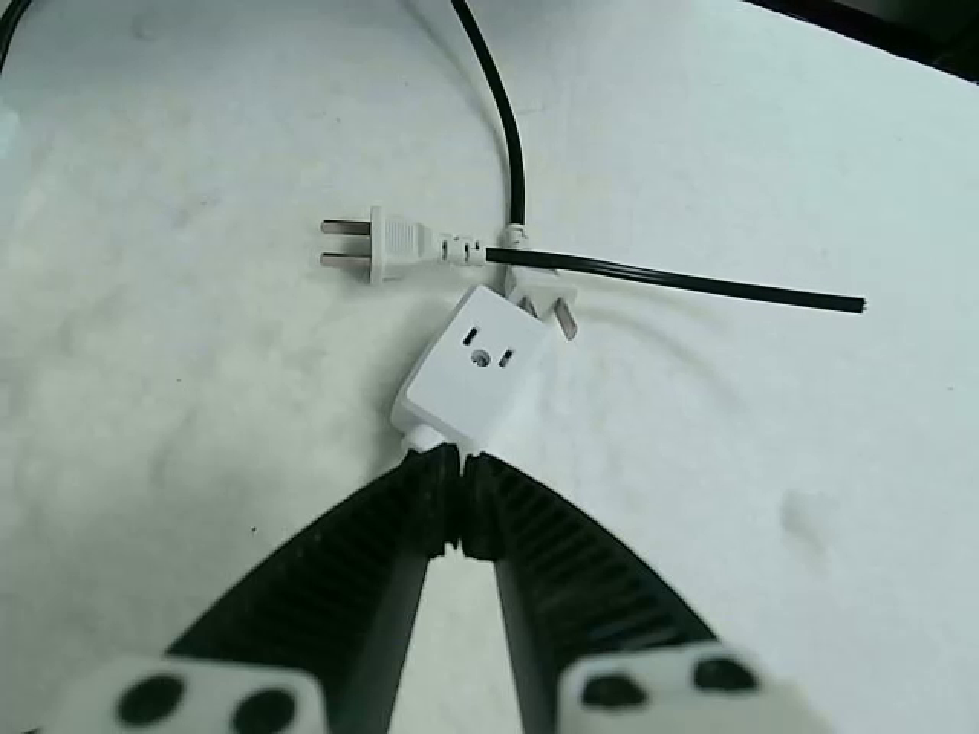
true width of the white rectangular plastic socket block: 1.2 inches
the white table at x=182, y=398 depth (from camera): 8.2 inches
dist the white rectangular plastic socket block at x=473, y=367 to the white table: 3.5 inches
